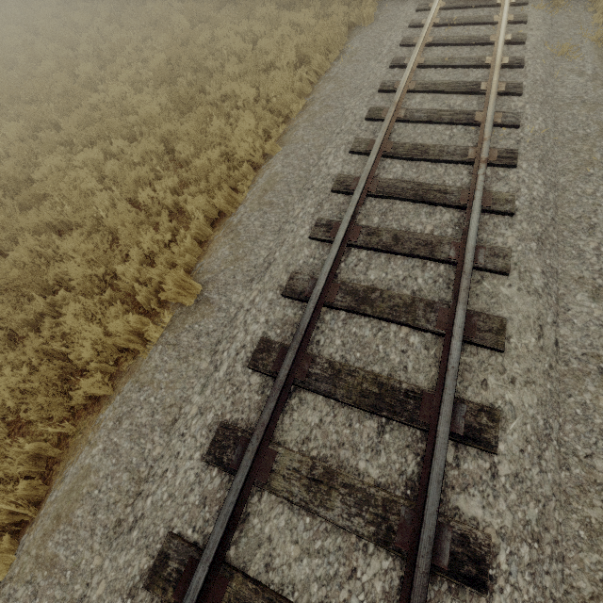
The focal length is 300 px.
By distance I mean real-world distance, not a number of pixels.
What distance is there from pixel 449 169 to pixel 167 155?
6321 mm

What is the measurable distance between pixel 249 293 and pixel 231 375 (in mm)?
1176

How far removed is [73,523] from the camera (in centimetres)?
301

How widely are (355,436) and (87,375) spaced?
3778 mm

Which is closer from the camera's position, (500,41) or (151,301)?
(151,301)

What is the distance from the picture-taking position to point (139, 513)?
289 centimetres

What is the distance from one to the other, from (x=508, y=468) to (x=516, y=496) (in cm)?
20

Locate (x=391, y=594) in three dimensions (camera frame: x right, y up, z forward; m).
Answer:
(0.68, -2.23, 2.29)

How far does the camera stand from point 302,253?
415 centimetres

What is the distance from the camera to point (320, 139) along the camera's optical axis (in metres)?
5.74

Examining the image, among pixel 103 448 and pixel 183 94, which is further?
pixel 183 94

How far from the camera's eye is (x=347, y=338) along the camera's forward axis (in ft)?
11.2

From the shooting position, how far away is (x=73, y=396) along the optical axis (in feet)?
13.8

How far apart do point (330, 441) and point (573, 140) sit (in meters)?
5.82

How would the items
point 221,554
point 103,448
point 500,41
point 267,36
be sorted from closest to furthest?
point 221,554
point 103,448
point 500,41
point 267,36

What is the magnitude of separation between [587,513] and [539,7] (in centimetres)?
997

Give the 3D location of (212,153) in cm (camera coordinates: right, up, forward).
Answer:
(-179, 299, 607)

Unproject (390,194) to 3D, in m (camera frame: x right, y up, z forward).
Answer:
(1.30, 1.57, 4.41)

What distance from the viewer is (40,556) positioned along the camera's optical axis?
9.54ft

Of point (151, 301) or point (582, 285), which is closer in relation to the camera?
point (582, 285)

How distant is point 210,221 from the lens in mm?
5676

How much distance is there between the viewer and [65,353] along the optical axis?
451cm

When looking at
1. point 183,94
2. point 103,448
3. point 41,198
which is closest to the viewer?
point 103,448
